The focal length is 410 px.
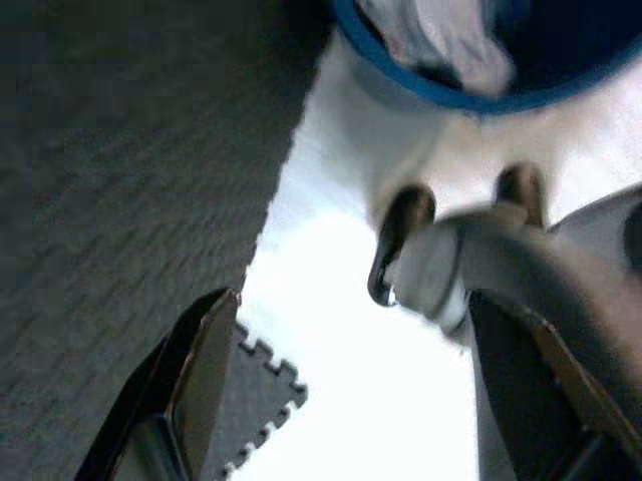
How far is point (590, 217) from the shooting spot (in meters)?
0.319

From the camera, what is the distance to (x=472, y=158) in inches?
23.13

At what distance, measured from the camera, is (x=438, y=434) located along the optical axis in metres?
0.670

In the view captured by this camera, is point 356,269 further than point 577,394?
Yes

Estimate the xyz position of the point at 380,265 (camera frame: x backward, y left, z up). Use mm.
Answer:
(-588, -81, -37)

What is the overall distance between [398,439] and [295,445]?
0.175 meters

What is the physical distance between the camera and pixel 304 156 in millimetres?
593

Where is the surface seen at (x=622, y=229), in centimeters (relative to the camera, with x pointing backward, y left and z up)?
(-28.8, -21.1, 0.7)

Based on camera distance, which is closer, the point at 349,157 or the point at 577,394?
the point at 577,394

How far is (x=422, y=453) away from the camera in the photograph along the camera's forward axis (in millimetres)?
685

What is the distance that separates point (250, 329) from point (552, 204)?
19.38 inches

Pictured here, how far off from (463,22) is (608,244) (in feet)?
0.811

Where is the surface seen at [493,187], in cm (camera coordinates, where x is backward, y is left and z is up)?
(-59.1, -24.4, 7.5)

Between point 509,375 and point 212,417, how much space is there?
66 millimetres

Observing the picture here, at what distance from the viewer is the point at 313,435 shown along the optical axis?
687mm

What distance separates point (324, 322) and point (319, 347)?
1.71 inches

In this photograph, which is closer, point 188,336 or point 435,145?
point 188,336

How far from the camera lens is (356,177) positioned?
1.980 ft

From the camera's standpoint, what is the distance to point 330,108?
58.2 cm

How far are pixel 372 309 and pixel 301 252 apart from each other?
142 millimetres

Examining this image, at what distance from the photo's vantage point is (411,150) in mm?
592
